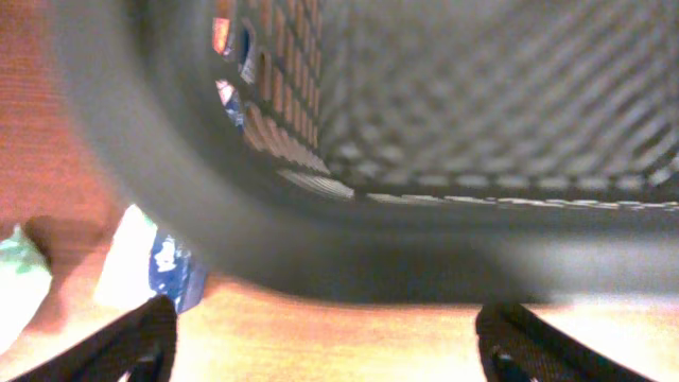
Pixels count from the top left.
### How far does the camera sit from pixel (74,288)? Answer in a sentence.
Pixel (74,288) is at a depth of 34.5 cm.

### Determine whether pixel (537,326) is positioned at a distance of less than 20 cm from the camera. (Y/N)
Y.

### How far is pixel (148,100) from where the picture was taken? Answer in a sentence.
The estimated depth of pixel (148,100) from the camera is 7.4 cm.

